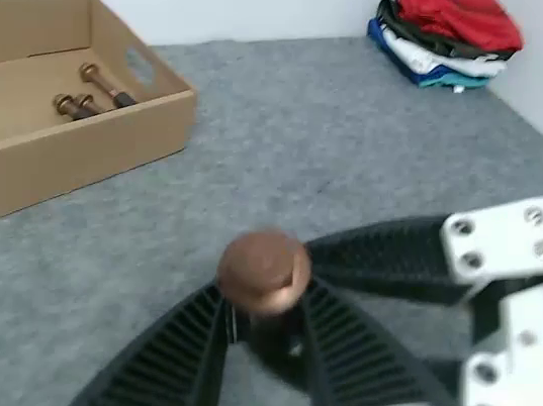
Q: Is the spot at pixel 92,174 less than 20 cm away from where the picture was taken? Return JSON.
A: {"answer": false}
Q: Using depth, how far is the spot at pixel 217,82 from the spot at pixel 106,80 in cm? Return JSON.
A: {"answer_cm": 12.2}
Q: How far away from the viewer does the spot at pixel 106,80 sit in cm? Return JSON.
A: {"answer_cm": 47.5}
